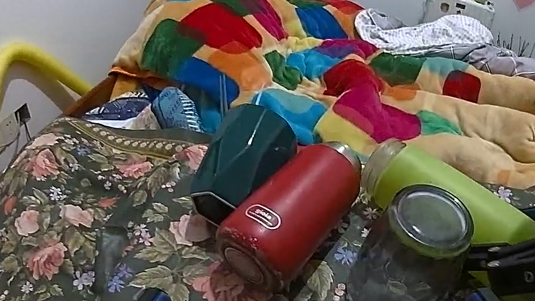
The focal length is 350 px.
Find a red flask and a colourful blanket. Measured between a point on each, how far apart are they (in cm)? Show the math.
Red flask: at (278, 228), depth ≈ 21.6 cm
Colourful blanket: at (225, 38), depth ≈ 62.2 cm
Gap across the image ≈ 36.1 cm
Depth gap = 62.2 - 21.6 = 40.6 cm
Straight-line distance = √(gap across the image² + depth gap²) = √(36.1² + 40.6²) = 54.3 cm
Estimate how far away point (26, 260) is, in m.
0.264
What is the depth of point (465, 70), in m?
0.720
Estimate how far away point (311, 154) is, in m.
0.266
